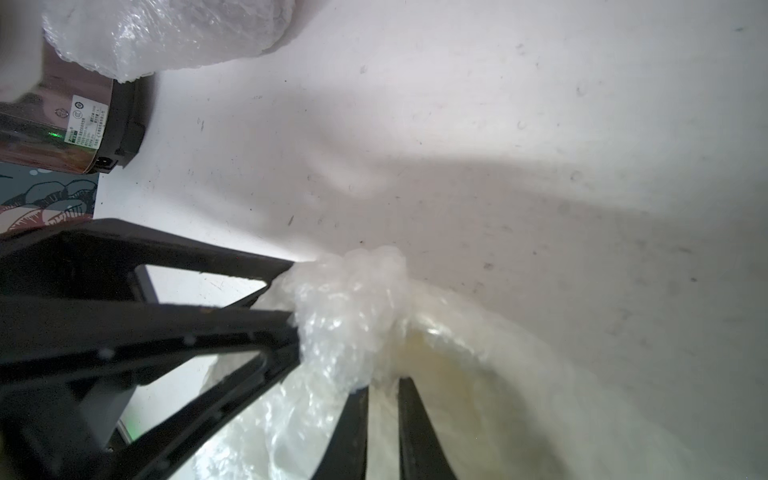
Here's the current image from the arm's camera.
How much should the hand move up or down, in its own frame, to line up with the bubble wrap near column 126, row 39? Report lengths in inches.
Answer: Up by 4.6 in
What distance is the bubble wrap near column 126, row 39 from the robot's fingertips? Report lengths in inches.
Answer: About 9.3 in
